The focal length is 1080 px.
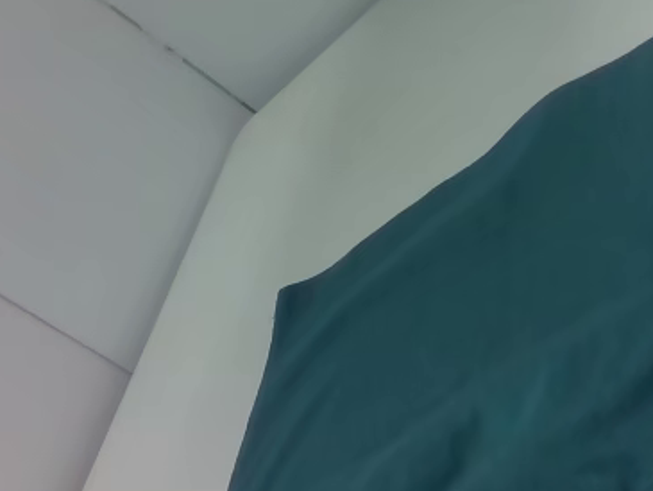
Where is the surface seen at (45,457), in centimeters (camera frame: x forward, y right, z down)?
(101.8, -25.6, 19.3)

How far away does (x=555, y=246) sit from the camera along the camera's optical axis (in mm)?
562

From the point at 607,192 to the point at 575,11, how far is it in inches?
8.02

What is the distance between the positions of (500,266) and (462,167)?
5.30 inches

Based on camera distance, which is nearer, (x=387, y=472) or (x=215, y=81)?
(x=387, y=472)

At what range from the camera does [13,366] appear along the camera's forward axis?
3.382 ft

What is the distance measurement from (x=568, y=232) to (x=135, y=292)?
0.660 m

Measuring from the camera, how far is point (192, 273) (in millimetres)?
1128

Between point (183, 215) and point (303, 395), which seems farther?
point (183, 215)

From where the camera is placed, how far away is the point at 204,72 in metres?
1.263

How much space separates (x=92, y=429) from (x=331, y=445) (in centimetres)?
47.0

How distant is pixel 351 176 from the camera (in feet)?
2.898

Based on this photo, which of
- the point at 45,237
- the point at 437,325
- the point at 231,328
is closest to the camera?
the point at 437,325

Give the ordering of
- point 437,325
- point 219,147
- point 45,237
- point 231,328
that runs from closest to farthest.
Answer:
point 437,325, point 231,328, point 45,237, point 219,147

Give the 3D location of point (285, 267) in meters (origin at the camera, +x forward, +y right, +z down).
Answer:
(0.894, -0.034, 0.018)

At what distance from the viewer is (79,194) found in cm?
113.2

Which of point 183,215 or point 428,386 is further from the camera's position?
point 183,215

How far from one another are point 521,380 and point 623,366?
7.1 cm

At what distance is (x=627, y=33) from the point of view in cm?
62.9

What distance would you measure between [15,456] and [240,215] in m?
0.305

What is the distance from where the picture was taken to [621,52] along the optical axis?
0.621m

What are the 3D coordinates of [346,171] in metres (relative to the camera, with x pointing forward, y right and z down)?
(0.905, 0.016, -0.062)

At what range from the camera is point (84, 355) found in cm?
107.6
